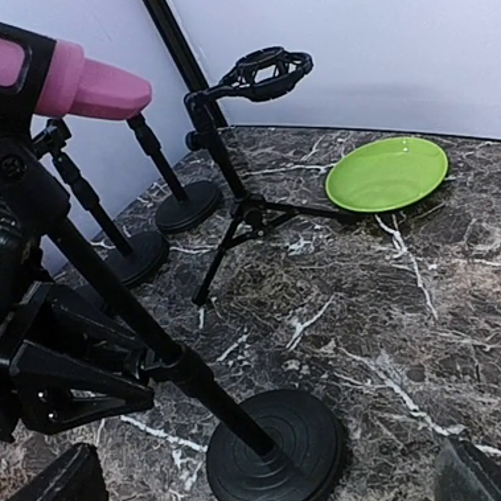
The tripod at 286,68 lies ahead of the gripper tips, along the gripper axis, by 41.7 cm.
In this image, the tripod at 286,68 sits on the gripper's right.
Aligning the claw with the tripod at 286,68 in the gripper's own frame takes 1.5 cm to the right and 5.7 cm up.
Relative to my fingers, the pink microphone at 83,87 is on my left.
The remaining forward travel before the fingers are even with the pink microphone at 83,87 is 11.4 cm.
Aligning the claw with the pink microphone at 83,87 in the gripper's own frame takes 7.6 cm to the left and 7.2 cm up.
